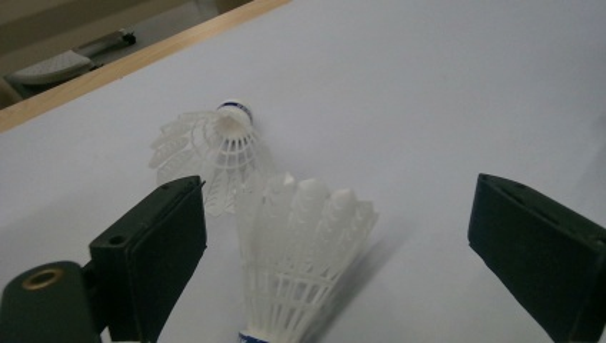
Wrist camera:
The range from the camera to pixel (187, 79) is 28.3 cm.
Comparing how far pixel (418, 319) and pixel (235, 142) are from the camera, the nearer is pixel (418, 319).
Taking depth into account, pixel (235, 142) and pixel (469, 59) are 19.5 cm apart.
The distance between the lens and pixel (466, 133) is 19.5 cm.
A straight line from pixel (418, 319) to pixel (466, 133) would be 12.1 cm long.
Along the camera's viewing axis, pixel (469, 59) is 24.6 cm out.
